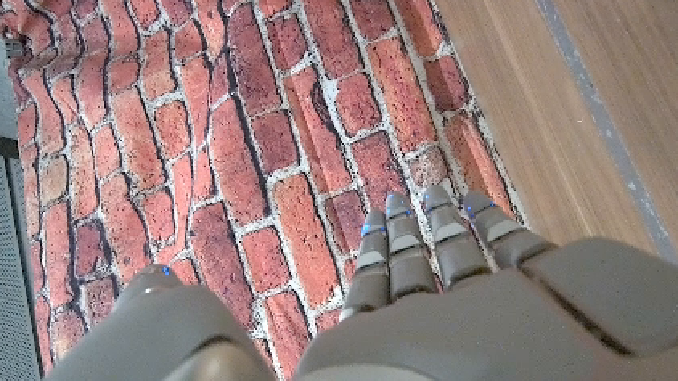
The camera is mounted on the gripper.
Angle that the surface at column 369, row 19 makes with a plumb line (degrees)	12°
